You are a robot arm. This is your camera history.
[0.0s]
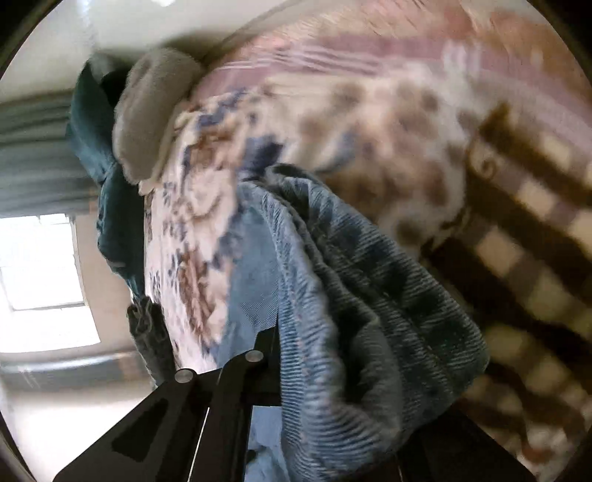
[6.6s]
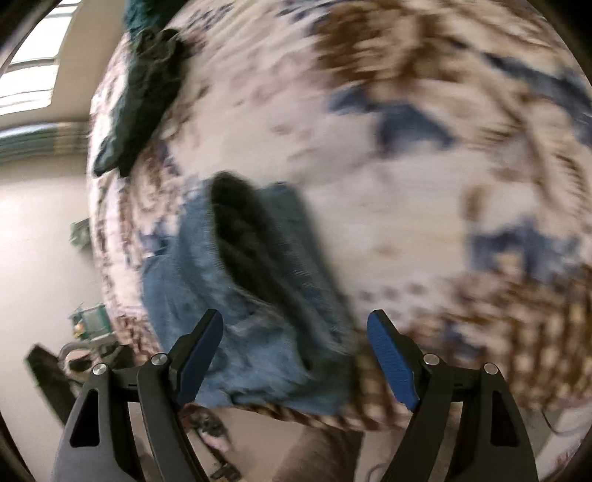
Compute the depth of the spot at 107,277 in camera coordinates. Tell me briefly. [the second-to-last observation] About 5 feet.
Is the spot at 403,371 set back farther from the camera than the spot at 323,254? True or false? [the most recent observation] false
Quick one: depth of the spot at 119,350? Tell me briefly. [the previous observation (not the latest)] 6 feet, roughly.
